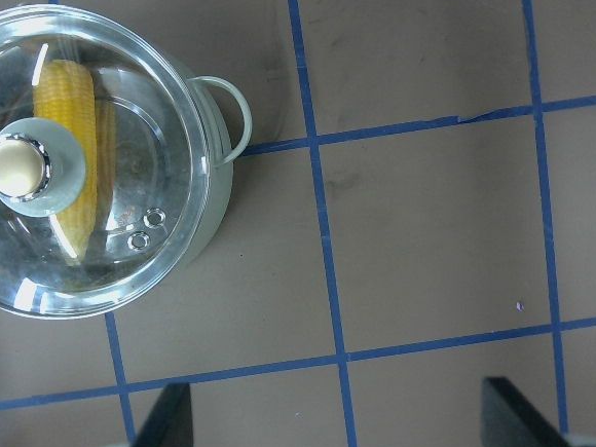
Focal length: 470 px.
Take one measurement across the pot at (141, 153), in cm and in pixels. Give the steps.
Real span ~ 22.5 cm
Edge pixels: (109, 19), (109, 311)
Span in pixels = 311 - 19 = 292 px
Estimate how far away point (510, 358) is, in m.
0.523
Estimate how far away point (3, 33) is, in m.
0.362
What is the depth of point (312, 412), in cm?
52.8
